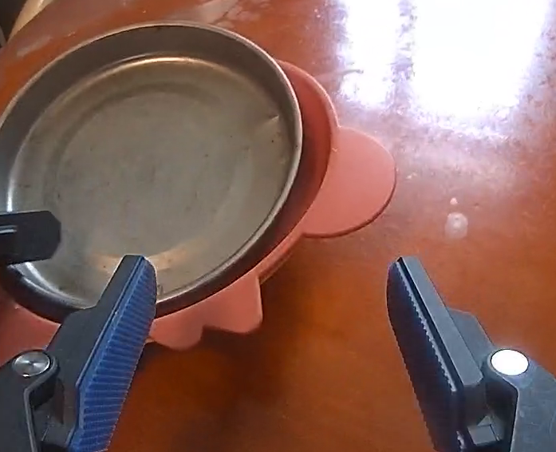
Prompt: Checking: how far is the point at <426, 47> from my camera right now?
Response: approx. 28.5cm

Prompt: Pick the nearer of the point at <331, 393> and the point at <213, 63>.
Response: the point at <331, 393>

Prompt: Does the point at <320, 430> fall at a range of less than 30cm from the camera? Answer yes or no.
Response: yes

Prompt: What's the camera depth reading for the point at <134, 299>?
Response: approx. 10.5cm

